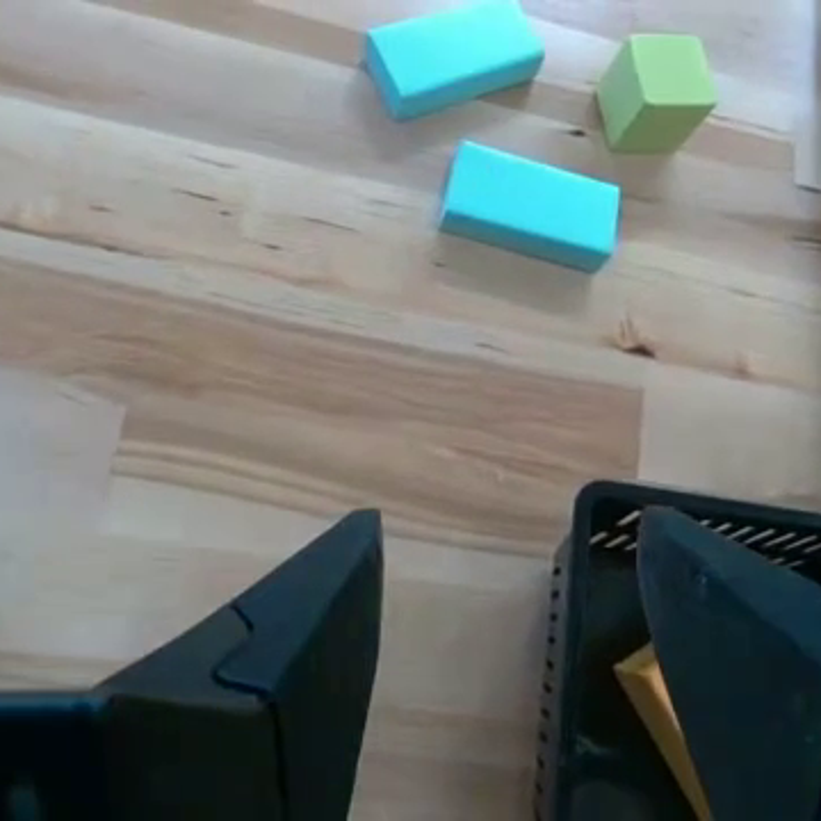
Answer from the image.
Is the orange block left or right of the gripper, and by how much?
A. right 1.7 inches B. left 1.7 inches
A

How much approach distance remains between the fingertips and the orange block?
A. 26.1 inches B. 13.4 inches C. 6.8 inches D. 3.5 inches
D

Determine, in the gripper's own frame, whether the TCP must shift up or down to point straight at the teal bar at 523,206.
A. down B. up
B

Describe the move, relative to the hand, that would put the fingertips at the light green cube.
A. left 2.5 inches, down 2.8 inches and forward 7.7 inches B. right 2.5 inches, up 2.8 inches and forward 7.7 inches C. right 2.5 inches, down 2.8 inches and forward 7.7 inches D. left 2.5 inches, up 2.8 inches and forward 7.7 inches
B

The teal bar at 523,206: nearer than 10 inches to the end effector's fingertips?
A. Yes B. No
A

